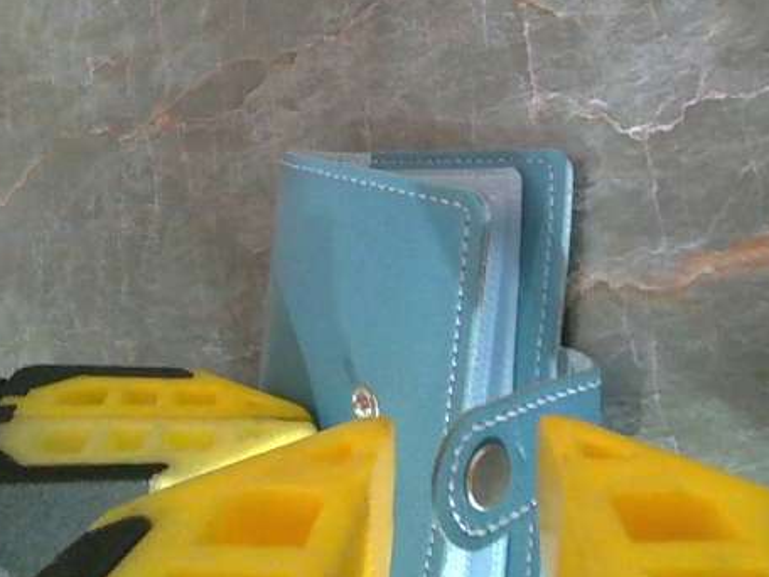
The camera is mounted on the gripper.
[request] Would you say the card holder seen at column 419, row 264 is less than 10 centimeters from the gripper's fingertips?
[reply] yep
